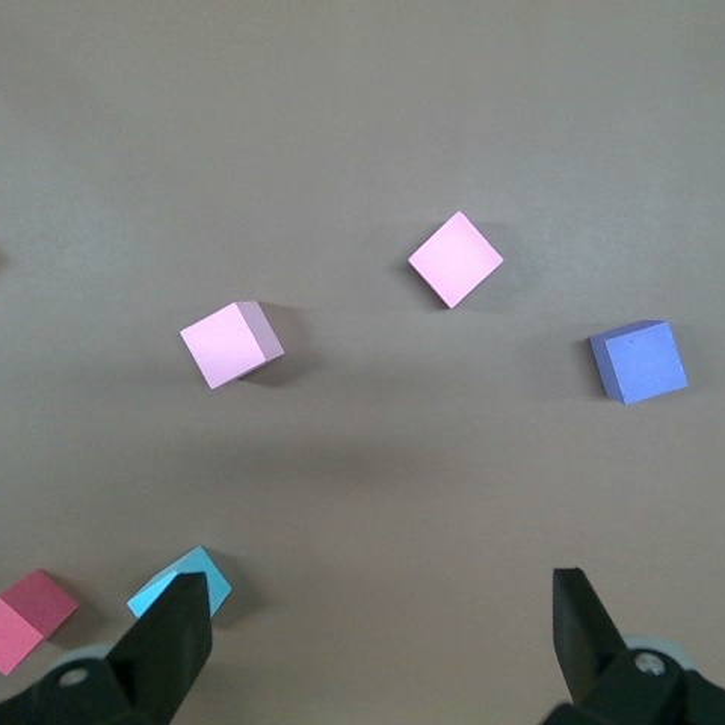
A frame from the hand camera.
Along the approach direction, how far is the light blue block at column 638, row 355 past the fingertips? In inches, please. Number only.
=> 13.8
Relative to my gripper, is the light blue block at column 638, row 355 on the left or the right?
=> right
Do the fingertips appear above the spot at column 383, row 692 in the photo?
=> yes
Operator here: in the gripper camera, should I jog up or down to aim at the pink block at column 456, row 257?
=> up
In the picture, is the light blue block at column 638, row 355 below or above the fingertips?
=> above
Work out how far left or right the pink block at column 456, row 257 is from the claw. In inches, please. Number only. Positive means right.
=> 1.7
